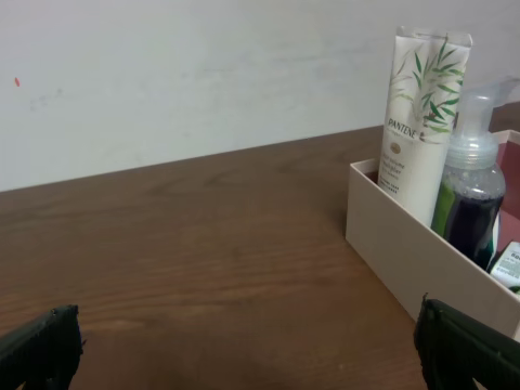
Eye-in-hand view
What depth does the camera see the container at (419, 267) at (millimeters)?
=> 263 mm.
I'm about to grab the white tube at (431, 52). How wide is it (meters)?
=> 0.050 m.
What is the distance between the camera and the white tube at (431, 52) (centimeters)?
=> 24.0 cm.
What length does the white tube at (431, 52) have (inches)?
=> 5.0 in.
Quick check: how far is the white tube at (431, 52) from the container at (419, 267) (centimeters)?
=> 15.4 cm.
